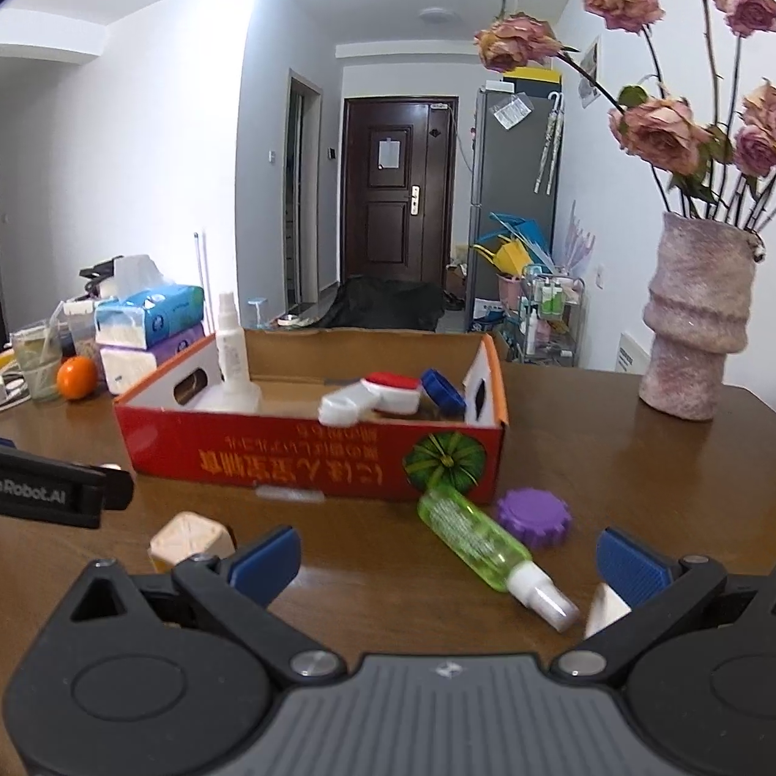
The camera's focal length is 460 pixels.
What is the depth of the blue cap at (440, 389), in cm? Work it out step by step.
Actual span ≈ 5.9 cm
Edge pixels: (425, 371), (461, 415)
Span in pixels = √((461 − 425)² + (415 − 371)²) = 57 px
Depth = focal length × actual span / span in pixels = 460 × 5.9 / 57 = 47.6 cm
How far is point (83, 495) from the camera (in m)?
0.12
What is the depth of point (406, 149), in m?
4.06
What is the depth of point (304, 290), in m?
3.85
